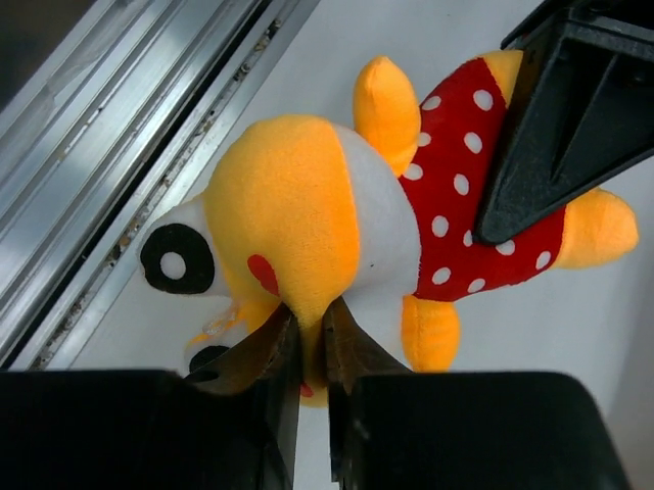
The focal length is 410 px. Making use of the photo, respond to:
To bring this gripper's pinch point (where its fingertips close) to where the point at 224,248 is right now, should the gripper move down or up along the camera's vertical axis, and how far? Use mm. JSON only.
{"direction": "up", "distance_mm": 19}

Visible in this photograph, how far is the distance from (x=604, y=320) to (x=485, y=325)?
14.3 centimetres

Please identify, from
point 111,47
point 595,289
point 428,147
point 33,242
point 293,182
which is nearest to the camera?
point 293,182

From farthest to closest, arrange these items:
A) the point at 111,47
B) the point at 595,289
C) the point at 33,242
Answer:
the point at 595,289 → the point at 111,47 → the point at 33,242

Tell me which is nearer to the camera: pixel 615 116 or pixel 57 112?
pixel 615 116

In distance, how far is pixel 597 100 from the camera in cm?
14.9

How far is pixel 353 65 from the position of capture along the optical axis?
1.160 feet

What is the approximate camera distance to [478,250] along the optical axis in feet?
0.525

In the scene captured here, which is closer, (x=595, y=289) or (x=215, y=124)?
(x=215, y=124)

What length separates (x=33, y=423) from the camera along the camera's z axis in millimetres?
32

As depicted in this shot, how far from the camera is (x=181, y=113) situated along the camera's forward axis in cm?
31.4

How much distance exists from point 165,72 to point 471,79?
247mm

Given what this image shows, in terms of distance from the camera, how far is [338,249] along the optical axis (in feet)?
0.391

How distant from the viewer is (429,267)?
0.507 feet

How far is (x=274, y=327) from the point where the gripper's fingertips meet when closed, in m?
0.042

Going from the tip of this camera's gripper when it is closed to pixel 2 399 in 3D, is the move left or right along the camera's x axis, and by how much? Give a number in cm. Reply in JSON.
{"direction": "left", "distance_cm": 2.2}

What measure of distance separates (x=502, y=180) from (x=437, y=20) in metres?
0.301

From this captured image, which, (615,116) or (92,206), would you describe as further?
(92,206)

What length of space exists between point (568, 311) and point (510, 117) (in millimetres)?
314

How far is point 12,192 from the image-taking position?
273mm

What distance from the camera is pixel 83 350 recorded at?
0.276 m

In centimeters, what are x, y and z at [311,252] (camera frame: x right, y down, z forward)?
(-0.5, 0.1, 11.7)

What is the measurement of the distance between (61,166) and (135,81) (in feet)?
0.273

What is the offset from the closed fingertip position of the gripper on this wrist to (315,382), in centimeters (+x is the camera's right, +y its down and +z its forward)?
(0.1, 2.4, -2.0)

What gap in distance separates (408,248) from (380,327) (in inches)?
1.31

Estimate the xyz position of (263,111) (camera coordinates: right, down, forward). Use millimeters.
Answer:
(-54, -111, 328)

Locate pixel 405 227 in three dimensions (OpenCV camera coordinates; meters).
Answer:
(0.025, -0.007, 0.134)
